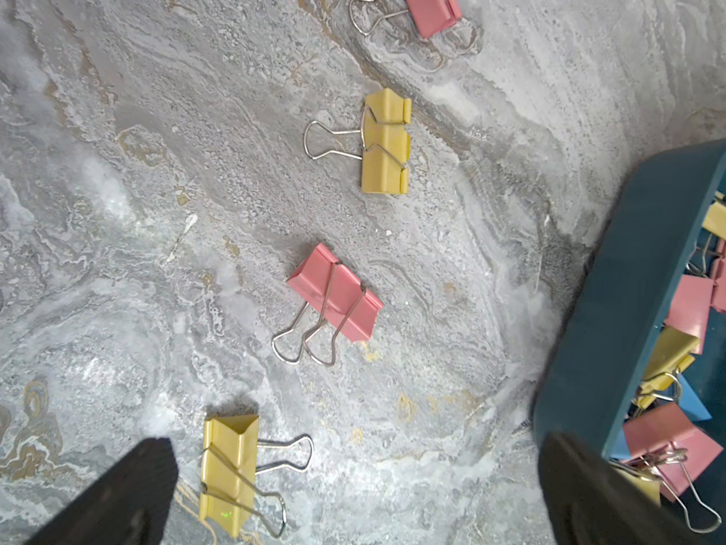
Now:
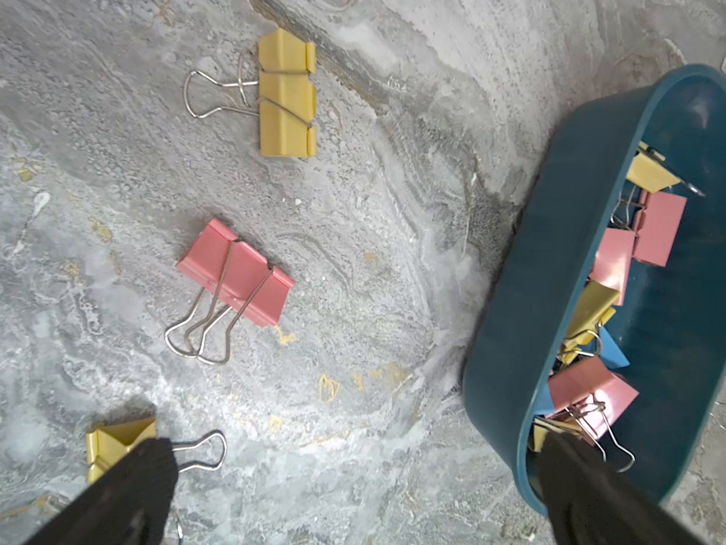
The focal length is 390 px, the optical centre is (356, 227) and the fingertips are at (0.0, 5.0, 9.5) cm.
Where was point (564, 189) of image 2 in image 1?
[636, 233]
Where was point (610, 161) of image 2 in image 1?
[683, 208]
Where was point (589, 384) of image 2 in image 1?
[667, 433]
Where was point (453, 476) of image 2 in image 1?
[521, 515]
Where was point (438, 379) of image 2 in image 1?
[508, 412]
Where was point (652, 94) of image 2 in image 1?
out of view
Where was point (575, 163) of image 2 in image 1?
[647, 209]
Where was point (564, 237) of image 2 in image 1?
[637, 279]
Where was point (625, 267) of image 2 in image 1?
[704, 315]
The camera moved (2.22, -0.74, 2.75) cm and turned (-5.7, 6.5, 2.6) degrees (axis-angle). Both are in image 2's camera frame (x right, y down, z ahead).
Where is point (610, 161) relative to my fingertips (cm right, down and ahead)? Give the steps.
Match in image 1: (683, 208)
Lens distortion: small
Without the rotation = (683, 208) rotated by (5.7, -6.5, -2.6) degrees = (615, 159)
Shift in x = 615 − 610 = 5 px, too small to triangulate
Depth ≈ 20.2 cm
Right of the camera ≈ 13.2 cm
Down from the camera ≈ -3.2 cm
From the fingertips = (right, down, depth) − fingertips = (13.2, -3.2, 20.2) − (0.0, 5.0, 9.5) = (13.2, -8.2, 10.7) cm
Between the fingers? no
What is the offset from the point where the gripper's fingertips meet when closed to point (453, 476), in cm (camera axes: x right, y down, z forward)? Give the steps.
Match in image 1: (521, 515)
Lens distortion: small
Without the rotation = (521, 515) rotated by (5.7, -6.5, -2.6) degrees = (473, 443)
Shift in y = 443 − 476 = -33 px
Pixels from centre = 443 − 227 = 216 px
Depth = (focal length × move down − pixels from centre × move ahead) ÷ shift = (390 × (-0.74) − 216 × 2.75) ÷ (-33) = (-288.6 − 594) ÷ (-33) = -882.6 ÷ (-33) = 26.7 cm
Right of the camera ≈ 6.7 cm
Down from the camera ≈ 15.9 cm
From the fingertips = (right, down, depth) − fingertips = (6.7, 15.9, 26.7) − (0.0, 5.0, 9.5) = (6.7, 10.9, 17.2) cm
Between the fingers? no
